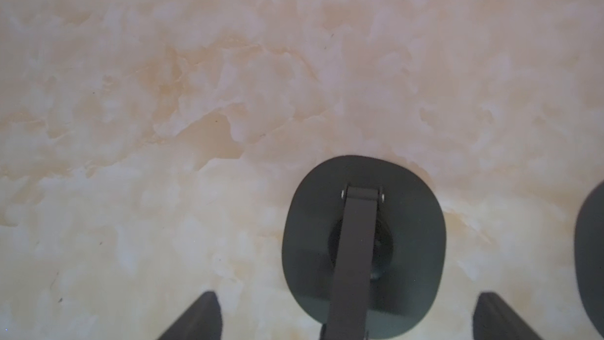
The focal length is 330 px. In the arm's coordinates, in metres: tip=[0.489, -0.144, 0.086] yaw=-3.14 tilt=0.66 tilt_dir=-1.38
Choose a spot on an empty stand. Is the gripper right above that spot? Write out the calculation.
Empty stand: at (364, 247)
Where the gripper would land: (356, 278)
Error right in the image ≈ 0.003 m
Error up in the image ≈ 0.009 m
Image right, in the arm's axes = (cos(yaw), sin(yaw)) = (cos(-3.14), sin(-3.14)) = (-1.000, -0.002)
Image up, in the arm's axes = (-sin(yaw), cos(yaw)) = (0.002, -1.000)
Move = error right × image right + error up × image up = 0.003 × (-1.000, -0.002) + 0.009 × (0.002, -1.000) = (-0.003, -0.009) m
New position = tip + move = (0.489, -0.144) + (-0.003, -0.009) = (0.486, -0.153) m
Length of the move = √((-0.003)² + (-0.009)²) = 0.009 m
Lined up (within 0.02 m)? 0.009 < 0.02, so yes
